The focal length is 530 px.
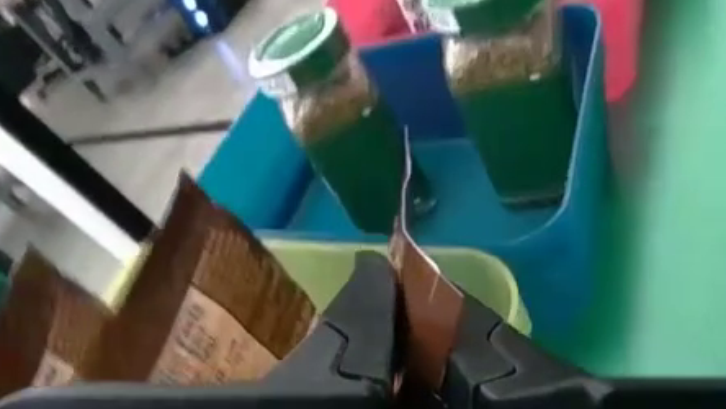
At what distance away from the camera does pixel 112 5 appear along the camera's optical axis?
3173 millimetres

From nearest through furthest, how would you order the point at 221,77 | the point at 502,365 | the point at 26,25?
the point at 502,365, the point at 221,77, the point at 26,25

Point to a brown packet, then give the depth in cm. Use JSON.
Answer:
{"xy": [421, 274], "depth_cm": 9.0}

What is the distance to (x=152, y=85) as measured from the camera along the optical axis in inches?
131.66

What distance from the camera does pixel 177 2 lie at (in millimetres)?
3372

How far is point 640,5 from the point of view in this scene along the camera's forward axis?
10.91 inches

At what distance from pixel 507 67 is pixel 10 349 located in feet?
0.580

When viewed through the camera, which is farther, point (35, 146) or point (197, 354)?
point (35, 146)

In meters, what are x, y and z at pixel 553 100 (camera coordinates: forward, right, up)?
(0.195, 0.069, 0.038)

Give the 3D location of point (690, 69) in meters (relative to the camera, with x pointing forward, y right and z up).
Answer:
(0.253, 0.154, 0.064)

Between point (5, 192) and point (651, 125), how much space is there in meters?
3.200

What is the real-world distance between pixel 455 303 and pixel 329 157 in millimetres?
159

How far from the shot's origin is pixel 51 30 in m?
3.395

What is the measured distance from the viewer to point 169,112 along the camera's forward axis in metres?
2.939

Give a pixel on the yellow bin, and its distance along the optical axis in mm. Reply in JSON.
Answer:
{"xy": [321, 269], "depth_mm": 201}

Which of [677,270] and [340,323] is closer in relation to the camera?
[340,323]

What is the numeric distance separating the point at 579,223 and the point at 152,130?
9.803 feet

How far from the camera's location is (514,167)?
8.91 inches

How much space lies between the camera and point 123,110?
10.825 ft
